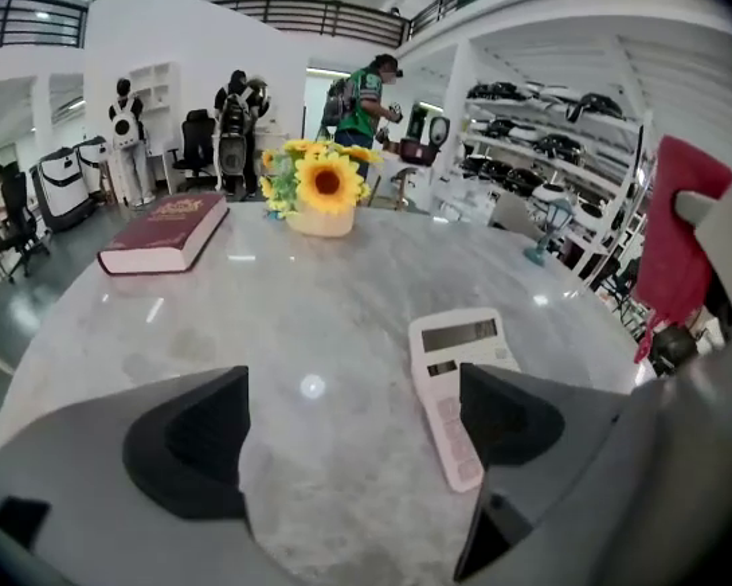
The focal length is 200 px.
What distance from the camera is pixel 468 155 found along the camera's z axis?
2.098 meters

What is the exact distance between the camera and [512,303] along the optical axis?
30.8 cm

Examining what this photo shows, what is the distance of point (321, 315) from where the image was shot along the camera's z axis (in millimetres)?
222

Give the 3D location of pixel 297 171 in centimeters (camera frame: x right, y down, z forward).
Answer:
(-9.3, -16.4, 23.6)

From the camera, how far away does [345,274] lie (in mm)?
281

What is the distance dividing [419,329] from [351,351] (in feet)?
0.228

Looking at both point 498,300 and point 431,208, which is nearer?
point 498,300

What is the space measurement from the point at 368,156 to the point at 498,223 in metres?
1.284

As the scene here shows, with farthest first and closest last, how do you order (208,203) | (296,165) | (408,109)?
(408,109)
(208,203)
(296,165)

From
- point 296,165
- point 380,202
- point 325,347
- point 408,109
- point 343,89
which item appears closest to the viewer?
point 325,347

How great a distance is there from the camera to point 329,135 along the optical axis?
133.1 centimetres

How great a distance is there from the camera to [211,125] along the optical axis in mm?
1845

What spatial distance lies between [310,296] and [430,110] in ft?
21.802

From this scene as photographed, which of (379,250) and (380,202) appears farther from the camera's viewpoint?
(380,202)

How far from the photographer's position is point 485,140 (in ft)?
5.320

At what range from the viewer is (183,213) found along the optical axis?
0.246 m

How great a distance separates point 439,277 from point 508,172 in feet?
6.910

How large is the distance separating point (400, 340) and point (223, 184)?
10.699 feet

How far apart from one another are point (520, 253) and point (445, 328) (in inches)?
19.35

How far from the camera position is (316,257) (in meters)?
0.299

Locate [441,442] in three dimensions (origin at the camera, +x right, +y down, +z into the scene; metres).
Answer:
(0.058, 0.116, 0.136)

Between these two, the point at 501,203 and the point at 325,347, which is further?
the point at 501,203

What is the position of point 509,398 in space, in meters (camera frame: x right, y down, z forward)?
(0.057, 0.043, 0.068)
